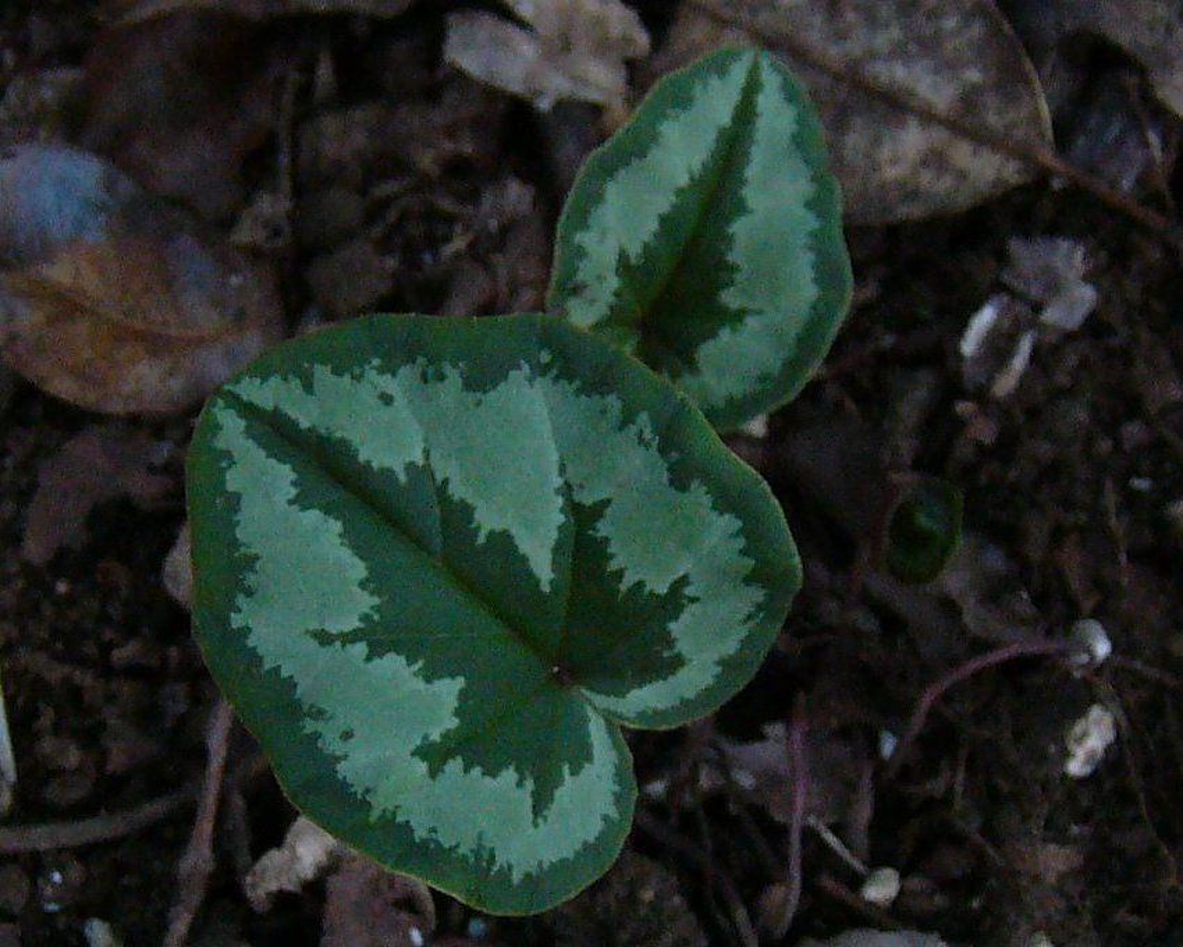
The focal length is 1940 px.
farthest of the spot at column 217, row 173 and the spot at column 610, row 673:
The spot at column 217, row 173
Euclidean distance the large heart-shaped leaf at pixel column 472, row 588 to the white pebble at pixel column 1089, row 741:
7 cm
distance from camera to the large heart-shaped leaf at pixel column 472, row 588:
17 cm
depth at the white pebble at pixel column 1089, row 741:
19 cm
distance the spot at column 437, row 82 to the spot at column 610, row 673:
7 cm
depth reading for the spot at column 742, row 167:
19 cm
